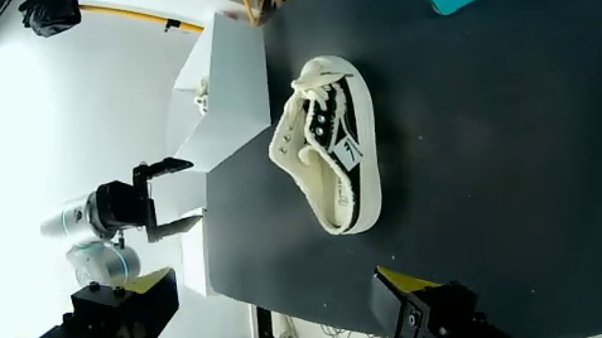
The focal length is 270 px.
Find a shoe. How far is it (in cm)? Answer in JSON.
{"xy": [331, 143], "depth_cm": 29.6}
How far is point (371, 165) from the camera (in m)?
0.312
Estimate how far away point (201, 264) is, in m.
1.258
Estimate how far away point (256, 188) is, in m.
0.570
